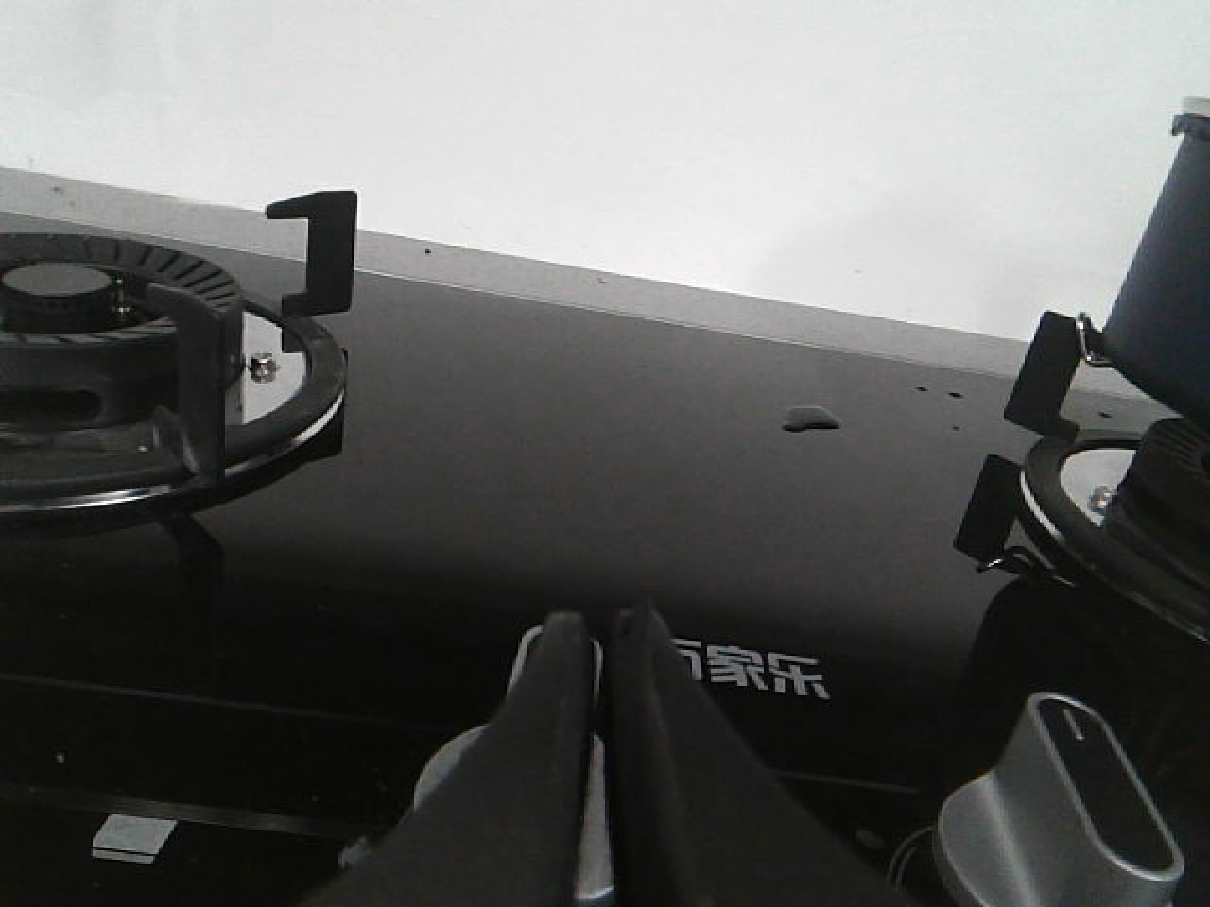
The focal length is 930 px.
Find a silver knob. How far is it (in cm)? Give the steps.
Location: (1063, 817)
Opposite edges: (944, 800), (1152, 800)
Apparent span = 1152 - 944 = 208 px
Actual span ≈ 3.7 cm
Depth = focal length × actual span / apparent span = 930 × 3.7 / 208 = 16.5 cm
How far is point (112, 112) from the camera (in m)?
0.520
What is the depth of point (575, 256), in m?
0.560
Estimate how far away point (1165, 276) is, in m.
0.303
